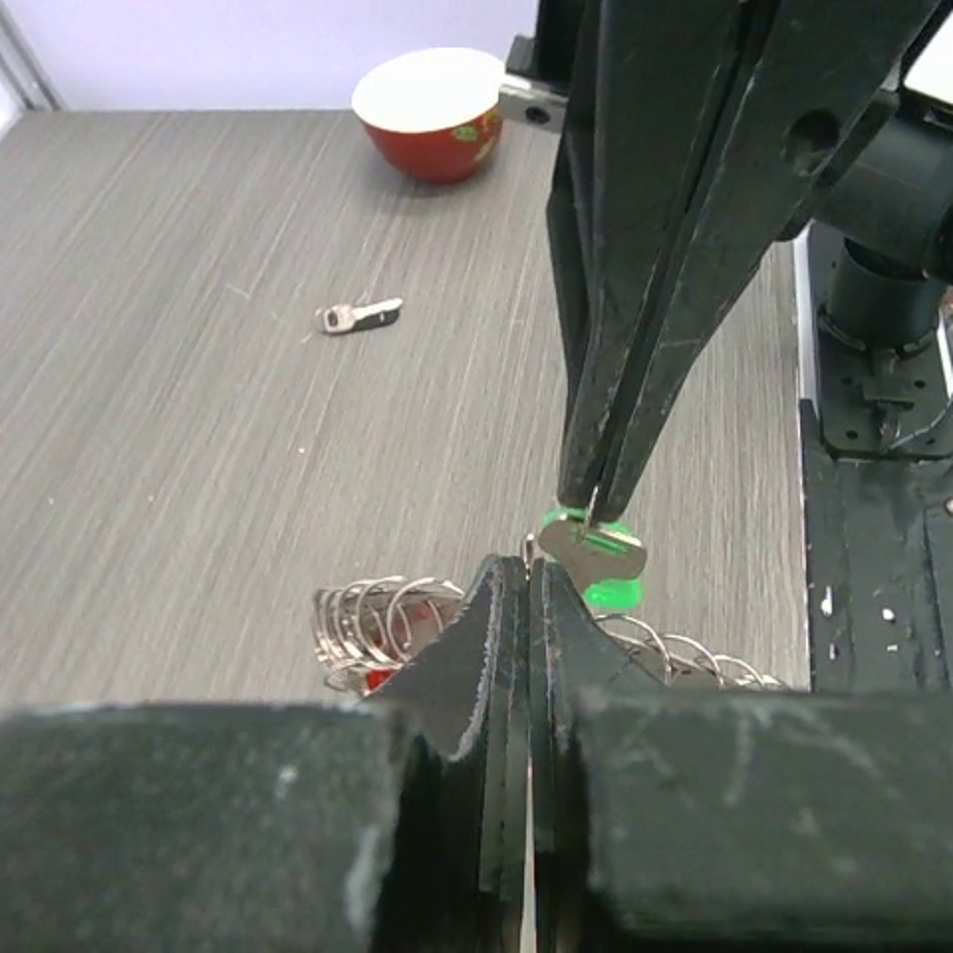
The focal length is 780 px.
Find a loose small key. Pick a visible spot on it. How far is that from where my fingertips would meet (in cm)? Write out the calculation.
Where the fingertips would meet: pixel (526, 576), depth ≈ 14.9 cm
Loose small key: pixel (358, 316), depth ≈ 51.9 cm
Ahead = object depth - fingertip depth = 51.9 - 14.9 = 37.0 cm
Right of the fingertips ≈ -12.0 cm
Down from the fingertips ≈ -12.7 cm
Distance = √(ahead² + right² + down²) = √(37.0² + (-12.0)² + (-12.7)²) = 40.9 cm
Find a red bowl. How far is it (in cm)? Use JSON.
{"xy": [427, 108], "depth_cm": 59.8}
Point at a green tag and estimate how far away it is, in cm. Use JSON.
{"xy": [598, 550], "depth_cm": 16.7}
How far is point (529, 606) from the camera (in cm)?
11.6
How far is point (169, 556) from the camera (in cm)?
42.9
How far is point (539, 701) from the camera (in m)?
0.08
